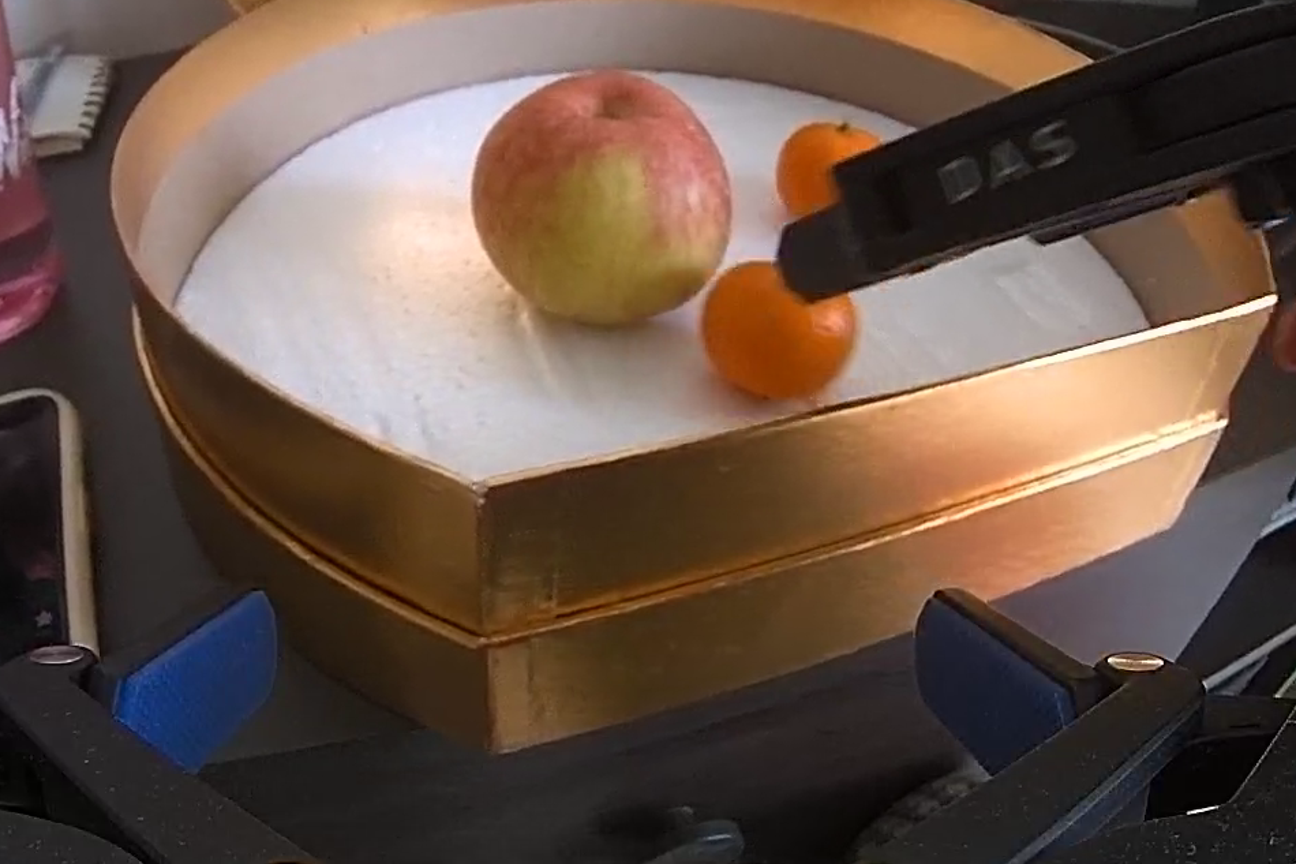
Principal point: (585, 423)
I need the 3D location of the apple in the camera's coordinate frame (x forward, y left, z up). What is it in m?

(0.283, -0.001, 0.048)

